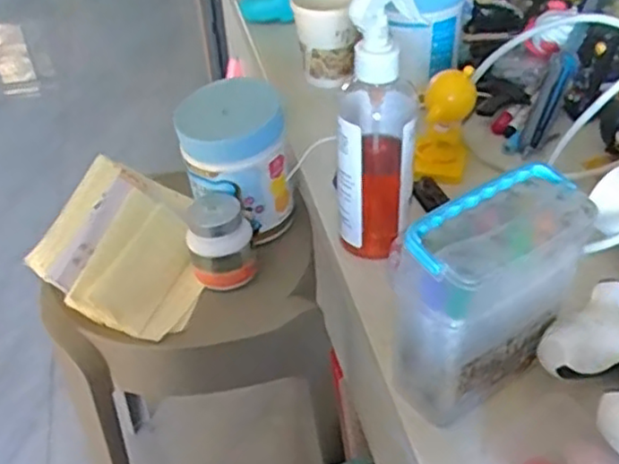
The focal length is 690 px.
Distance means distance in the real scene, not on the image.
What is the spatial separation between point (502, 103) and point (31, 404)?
2.816ft

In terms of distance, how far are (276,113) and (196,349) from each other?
213mm

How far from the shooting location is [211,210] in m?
0.602

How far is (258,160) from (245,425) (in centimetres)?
62.7

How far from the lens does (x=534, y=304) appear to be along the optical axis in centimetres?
39.7

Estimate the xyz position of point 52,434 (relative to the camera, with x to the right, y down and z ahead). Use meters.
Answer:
(-0.401, 0.316, 1.068)

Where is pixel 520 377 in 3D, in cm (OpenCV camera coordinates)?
(13.5, 9.3, 43.3)

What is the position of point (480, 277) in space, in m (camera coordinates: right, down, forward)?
(0.090, 0.024, 0.360)

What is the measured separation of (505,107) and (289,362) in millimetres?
324

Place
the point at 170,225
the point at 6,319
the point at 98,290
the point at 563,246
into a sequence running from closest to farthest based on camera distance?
the point at 563,246, the point at 98,290, the point at 170,225, the point at 6,319

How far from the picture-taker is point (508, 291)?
1.216 ft

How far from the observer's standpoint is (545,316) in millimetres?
415

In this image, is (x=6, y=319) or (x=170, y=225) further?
(x=6, y=319)

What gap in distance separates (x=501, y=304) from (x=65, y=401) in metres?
0.913

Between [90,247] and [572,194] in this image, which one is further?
[90,247]

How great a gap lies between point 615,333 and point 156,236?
0.401 m

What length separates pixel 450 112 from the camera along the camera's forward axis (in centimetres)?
58.5

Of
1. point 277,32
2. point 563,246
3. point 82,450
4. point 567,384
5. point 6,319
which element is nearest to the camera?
point 563,246

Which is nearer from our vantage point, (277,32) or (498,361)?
(498,361)

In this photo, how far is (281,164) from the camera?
0.625 metres

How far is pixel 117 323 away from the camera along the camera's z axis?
23.18 inches

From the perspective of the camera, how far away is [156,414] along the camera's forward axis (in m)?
1.038

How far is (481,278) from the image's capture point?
360 millimetres
